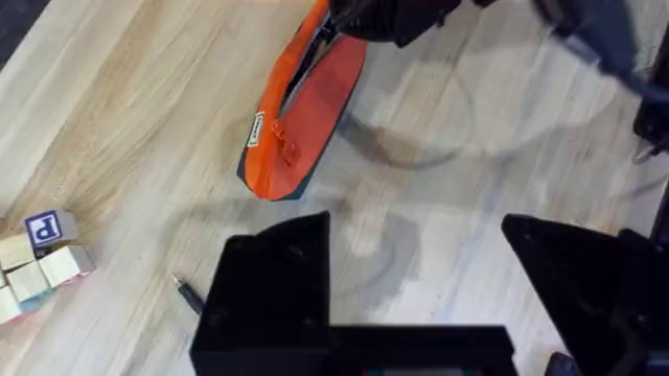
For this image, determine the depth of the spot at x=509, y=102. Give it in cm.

47.9 cm

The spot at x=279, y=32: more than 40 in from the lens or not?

no

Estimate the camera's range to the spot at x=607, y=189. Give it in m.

0.480 m

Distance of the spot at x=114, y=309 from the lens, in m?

0.395 m

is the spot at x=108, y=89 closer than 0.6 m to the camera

yes

